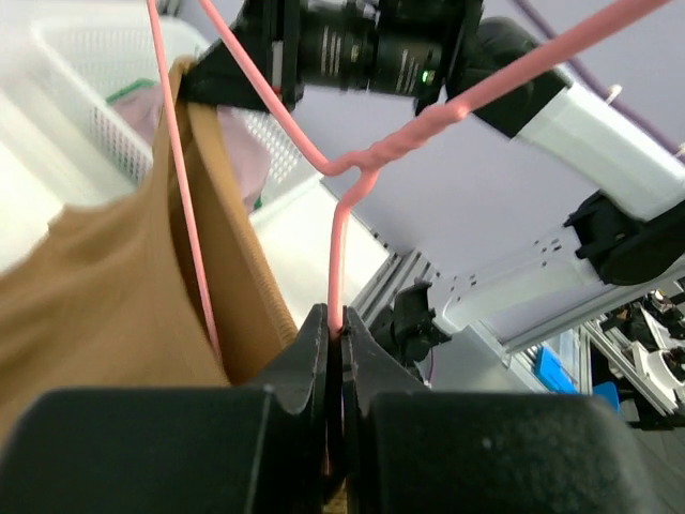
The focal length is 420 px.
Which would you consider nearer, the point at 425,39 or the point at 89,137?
the point at 425,39

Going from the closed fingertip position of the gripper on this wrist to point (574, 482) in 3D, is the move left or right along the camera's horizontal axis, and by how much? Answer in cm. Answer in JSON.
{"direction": "right", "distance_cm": 1.9}

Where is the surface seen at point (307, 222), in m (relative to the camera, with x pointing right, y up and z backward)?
(-0.065, 0.069, -0.744)

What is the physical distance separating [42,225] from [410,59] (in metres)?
0.434

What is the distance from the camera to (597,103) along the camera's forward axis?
330 mm

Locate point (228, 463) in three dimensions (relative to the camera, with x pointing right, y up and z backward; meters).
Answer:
(-0.009, -0.015, -0.031)

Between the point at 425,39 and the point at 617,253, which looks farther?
the point at 617,253

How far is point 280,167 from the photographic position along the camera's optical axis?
70.0 centimetres

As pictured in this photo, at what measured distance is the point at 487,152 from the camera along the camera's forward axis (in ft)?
2.446

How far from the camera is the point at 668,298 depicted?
3.775 ft

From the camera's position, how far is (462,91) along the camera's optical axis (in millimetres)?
301

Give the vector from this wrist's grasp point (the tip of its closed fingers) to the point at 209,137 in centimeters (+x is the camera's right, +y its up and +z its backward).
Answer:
(-9.4, 10.7, -14.8)

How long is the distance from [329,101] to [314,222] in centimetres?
26.6

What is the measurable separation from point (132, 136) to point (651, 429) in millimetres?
1643

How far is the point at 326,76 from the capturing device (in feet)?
1.014

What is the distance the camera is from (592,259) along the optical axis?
43.3 cm

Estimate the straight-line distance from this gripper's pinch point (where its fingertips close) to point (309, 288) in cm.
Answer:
51.1

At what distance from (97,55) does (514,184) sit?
0.693 meters

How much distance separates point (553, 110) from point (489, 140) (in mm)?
436

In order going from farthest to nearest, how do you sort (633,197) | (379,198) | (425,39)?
(379,198) > (633,197) > (425,39)

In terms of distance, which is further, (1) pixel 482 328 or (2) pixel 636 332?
(2) pixel 636 332

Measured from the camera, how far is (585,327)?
4.023 ft

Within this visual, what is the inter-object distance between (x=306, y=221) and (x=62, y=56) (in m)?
0.411

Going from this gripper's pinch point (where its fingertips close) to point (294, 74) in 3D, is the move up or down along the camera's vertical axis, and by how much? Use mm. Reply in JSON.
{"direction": "up", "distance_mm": 152}

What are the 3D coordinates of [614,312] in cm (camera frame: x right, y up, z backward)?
(82.7, -15.7, -126.2)

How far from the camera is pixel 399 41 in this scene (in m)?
0.295

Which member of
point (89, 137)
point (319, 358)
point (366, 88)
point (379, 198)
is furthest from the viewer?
point (379, 198)
